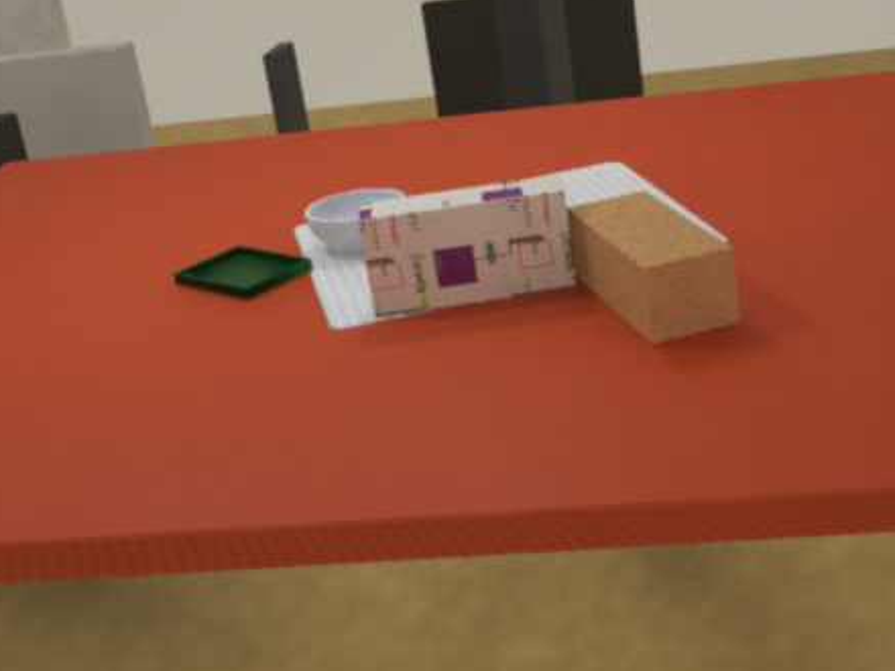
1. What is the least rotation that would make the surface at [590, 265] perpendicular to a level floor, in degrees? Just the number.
0
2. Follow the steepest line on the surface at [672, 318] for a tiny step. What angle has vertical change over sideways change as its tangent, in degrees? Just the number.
90
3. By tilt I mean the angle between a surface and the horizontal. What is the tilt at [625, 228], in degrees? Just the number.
0
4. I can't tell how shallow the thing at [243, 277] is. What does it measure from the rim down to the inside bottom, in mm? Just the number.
8
